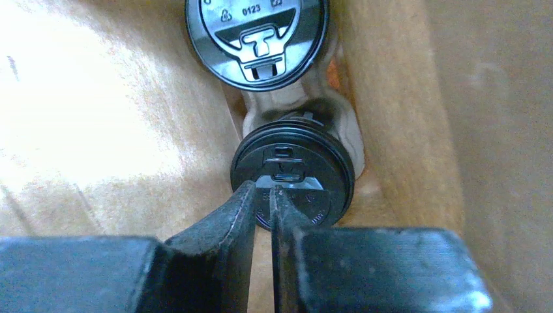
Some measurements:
Operator: Depth-wise, pixel (280, 150) or pixel (120, 266): which comes first?
Options: pixel (280, 150) | pixel (120, 266)
Robot: pixel (120, 266)
Operator: distance pixel (120, 266) and pixel (350, 283)
Answer in mm.
Robot: 27 millimetres.
Operator: How far is pixel (357, 294) from me, looking through this camera?
Options: 14 millimetres | 30 millimetres
Robot: 30 millimetres
Operator: Is pixel (118, 255) less than 20 millimetres out from the lens?
Options: Yes | No
Robot: No
Operator: Taking depth into account, what's the distance between pixel (357, 294) and pixel (202, 223)?
Options: 33 millimetres | 69 millimetres
Robot: 69 millimetres
Operator: Kindly provide the distance between pixel (123, 276) and pixel (280, 150).
Options: 163 millimetres | 260 millimetres
Robot: 163 millimetres
Operator: Which one is less deep in the scene, pixel (202, 223) or pixel (123, 276)?
Options: pixel (202, 223) | pixel (123, 276)
Robot: pixel (123, 276)
Operator: what depth is pixel (350, 283) at
Answer in mm.
Robot: 31 millimetres.
